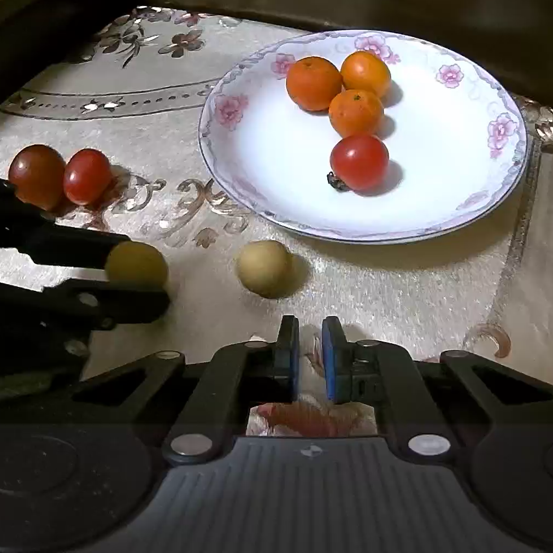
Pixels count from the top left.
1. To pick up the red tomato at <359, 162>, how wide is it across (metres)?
0.029 metres.
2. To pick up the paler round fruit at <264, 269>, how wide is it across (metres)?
0.024 metres.
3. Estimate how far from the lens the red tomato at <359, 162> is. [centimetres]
19.3 centimetres.
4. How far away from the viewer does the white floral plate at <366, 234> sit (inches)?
6.5 inches.
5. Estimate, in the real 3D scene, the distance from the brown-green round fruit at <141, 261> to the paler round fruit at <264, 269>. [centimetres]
5.5 centimetres.
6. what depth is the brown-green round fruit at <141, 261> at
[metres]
0.167 metres.
